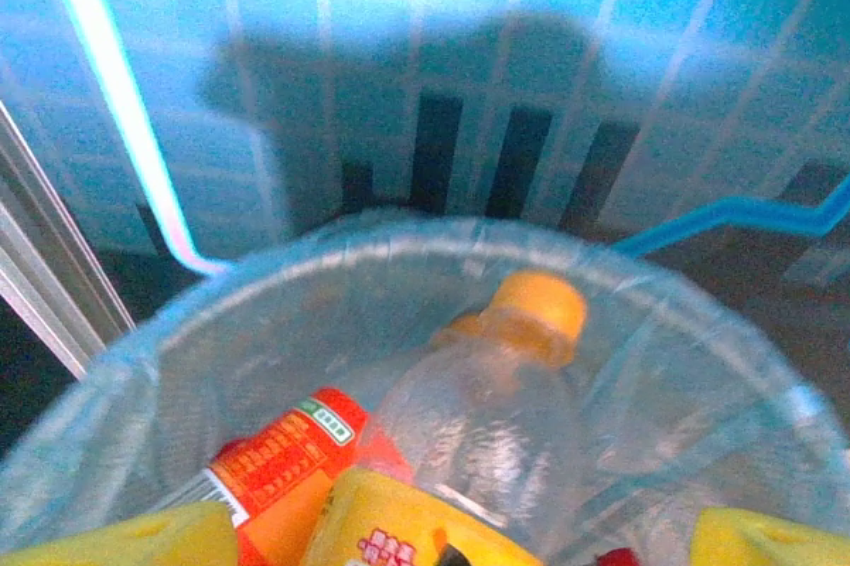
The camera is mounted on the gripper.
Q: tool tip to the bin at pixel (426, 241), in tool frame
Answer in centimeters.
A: 1.4 left, then 0.7 up, then 13.8 forward
